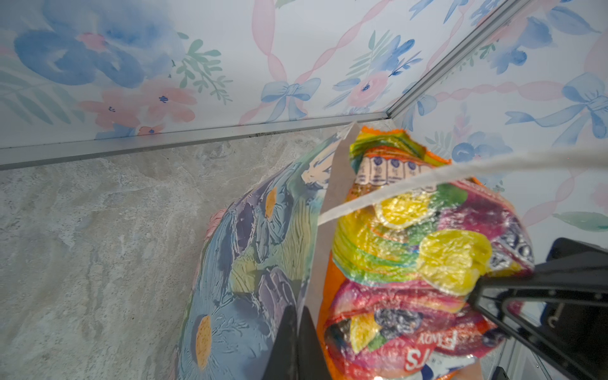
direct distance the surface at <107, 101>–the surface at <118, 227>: 16.2 cm
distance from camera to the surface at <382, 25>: 40.9 cm
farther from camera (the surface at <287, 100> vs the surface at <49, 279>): the surface at <287, 100>
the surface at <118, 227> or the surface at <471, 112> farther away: the surface at <471, 112>
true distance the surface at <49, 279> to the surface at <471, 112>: 94.9 cm
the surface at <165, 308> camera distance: 28.2 cm
